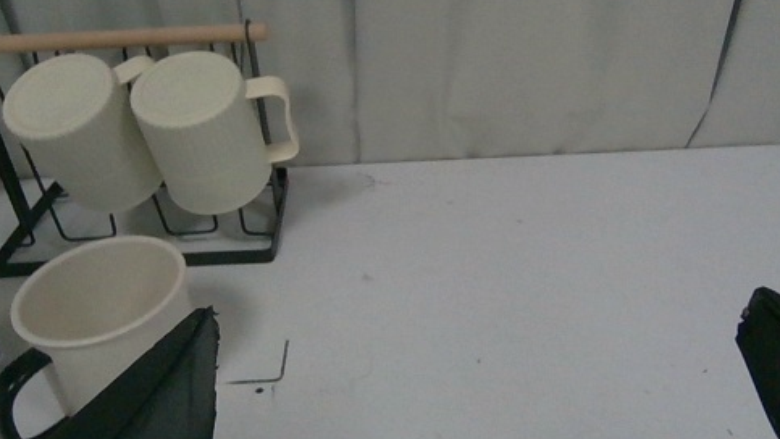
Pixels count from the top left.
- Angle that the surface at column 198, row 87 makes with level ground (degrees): 24
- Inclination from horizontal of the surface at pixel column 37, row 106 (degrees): 28
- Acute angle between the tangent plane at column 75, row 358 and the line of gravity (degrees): 3
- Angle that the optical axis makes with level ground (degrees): 36
